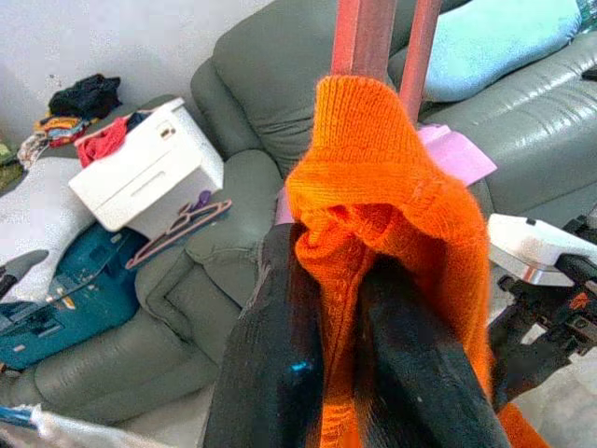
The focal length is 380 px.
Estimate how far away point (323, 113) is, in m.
0.065
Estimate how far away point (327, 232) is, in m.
0.069
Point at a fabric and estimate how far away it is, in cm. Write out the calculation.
Position in the image: (104, 142)
Opposite edges: (78, 155), (126, 129)
Apparent span = sqrt((126 - 78)^2 + (155 - 129)^2) = 55 px
Real span: about 16.2 cm
Depth = focal length * real span / apparent span = 380 * 16.2 / 55 = 111.9 cm
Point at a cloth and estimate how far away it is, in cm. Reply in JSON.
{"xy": [486, 37], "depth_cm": 104.3}
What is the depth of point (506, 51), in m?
1.042
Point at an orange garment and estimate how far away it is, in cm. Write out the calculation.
Position in the image: (367, 191)
Opposite edges: (304, 267), (488, 242)
Apparent span = sqrt((488 - 304)^2 + (267 - 242)^2) = 186 px
Real span: about 3.2 cm
Depth = focal length * real span / apparent span = 380 * 3.2 / 186 = 6.5 cm
